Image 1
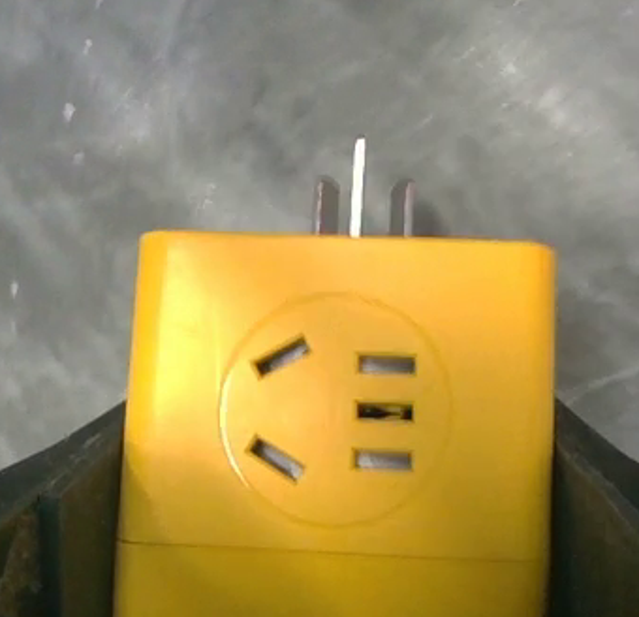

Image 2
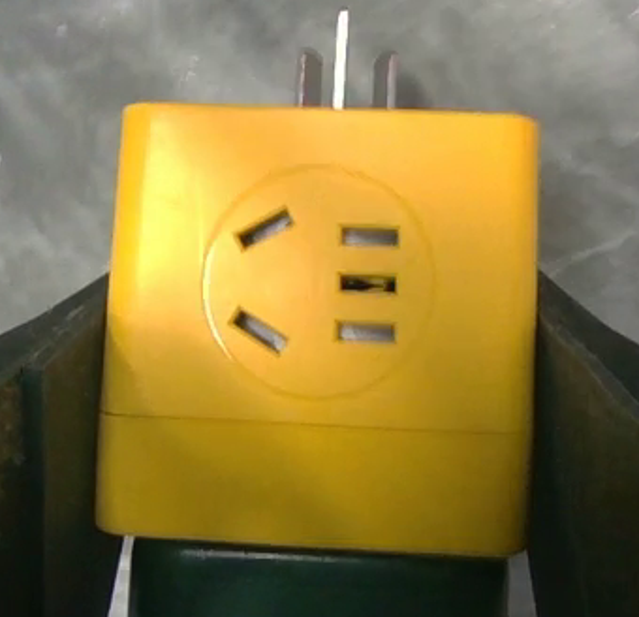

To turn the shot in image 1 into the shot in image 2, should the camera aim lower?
yes
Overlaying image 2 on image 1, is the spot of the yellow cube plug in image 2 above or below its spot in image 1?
above
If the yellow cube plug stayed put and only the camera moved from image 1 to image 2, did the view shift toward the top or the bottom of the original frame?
the bottom
